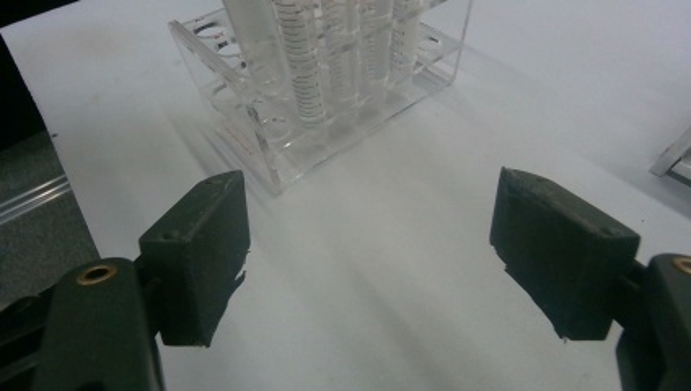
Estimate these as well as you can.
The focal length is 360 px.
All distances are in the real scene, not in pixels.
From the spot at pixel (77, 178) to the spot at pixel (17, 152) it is 142.9 cm.
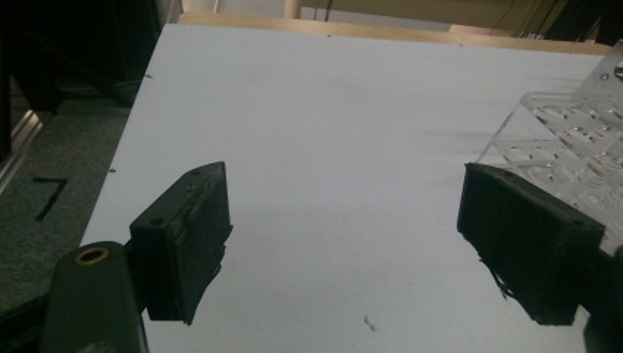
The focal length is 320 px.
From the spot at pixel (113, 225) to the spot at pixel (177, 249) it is 15.0 cm.
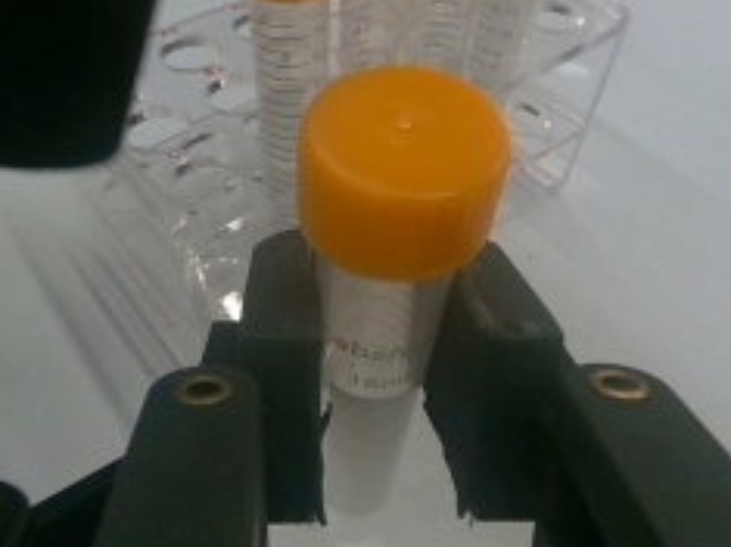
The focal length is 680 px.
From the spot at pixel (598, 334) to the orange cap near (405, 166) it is 18.0 cm.
